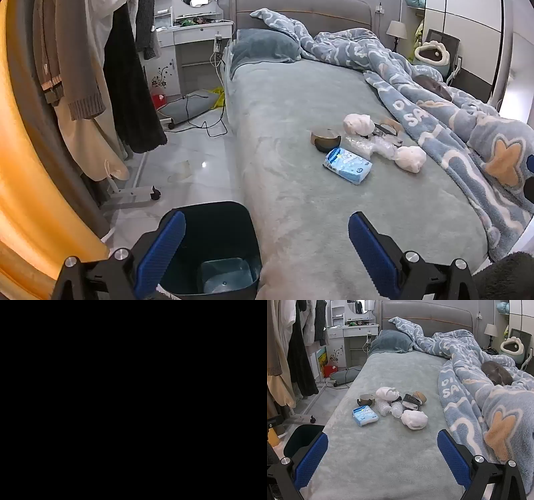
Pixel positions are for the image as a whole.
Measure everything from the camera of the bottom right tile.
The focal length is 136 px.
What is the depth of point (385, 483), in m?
0.21
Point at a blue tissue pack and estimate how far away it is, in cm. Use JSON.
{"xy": [365, 415], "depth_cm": 37.5}
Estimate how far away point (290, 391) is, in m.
0.72
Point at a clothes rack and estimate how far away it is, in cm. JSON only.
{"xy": [302, 416], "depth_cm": 96.8}
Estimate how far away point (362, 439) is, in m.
0.32
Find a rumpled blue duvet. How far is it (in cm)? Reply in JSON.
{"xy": [492, 397], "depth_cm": 23.7}
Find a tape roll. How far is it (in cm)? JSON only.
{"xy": [420, 396], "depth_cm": 42.7}
